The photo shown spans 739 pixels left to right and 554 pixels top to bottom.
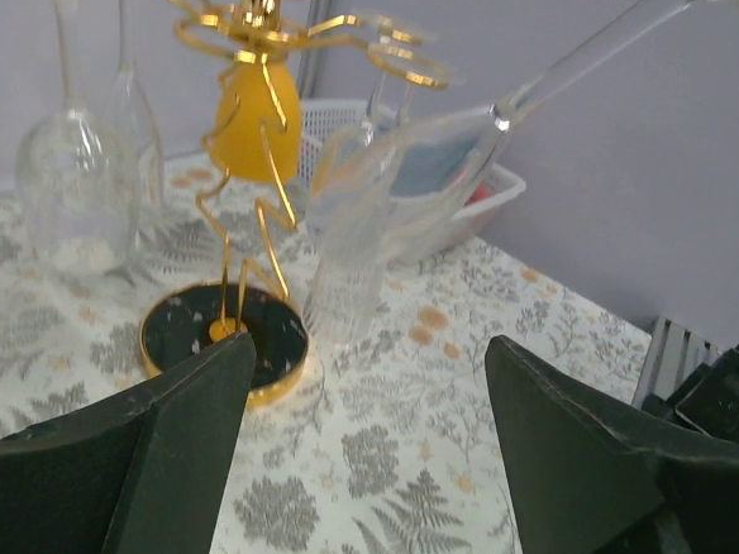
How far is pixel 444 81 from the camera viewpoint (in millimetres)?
273

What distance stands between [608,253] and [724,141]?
0.695ft

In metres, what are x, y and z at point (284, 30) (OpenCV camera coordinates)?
(-0.056, -0.160, 0.321)

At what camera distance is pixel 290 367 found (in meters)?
0.453

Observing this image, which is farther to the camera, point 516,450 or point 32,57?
point 32,57

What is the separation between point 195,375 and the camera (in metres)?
0.108

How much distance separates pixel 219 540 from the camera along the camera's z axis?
0.338 meters

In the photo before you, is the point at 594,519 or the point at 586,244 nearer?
the point at 594,519

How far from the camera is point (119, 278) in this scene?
518 mm

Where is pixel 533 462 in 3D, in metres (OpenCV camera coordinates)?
(0.036, 0.041, 0.107)

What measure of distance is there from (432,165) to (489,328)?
453 millimetres

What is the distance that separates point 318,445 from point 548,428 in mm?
349

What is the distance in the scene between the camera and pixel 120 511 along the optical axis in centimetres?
7.5

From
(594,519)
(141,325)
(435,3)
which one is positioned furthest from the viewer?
(435,3)

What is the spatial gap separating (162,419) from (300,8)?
0.908 metres

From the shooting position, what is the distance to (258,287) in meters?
0.562

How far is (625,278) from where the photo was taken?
29.81 inches

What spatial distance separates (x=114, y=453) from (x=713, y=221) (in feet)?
2.582

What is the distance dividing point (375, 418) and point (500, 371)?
13.37 inches

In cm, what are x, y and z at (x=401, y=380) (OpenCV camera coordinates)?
(3.3, 10.6, 50.4)

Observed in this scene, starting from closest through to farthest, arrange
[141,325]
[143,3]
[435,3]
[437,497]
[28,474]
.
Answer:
[28,474] < [437,497] < [141,325] < [143,3] < [435,3]

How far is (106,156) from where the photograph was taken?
30.6 cm

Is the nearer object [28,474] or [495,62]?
[28,474]
